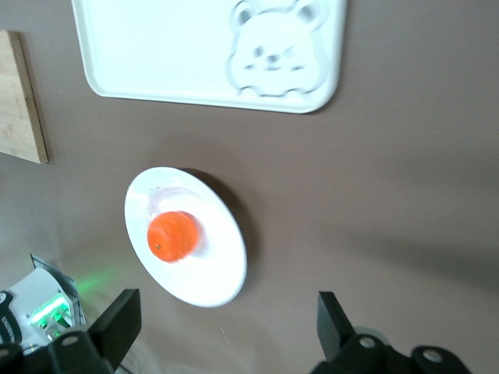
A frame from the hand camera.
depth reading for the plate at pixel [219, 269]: 0.445 m
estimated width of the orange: 0.075 m
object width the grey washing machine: grey washing machine not visible
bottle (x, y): no bottle in view
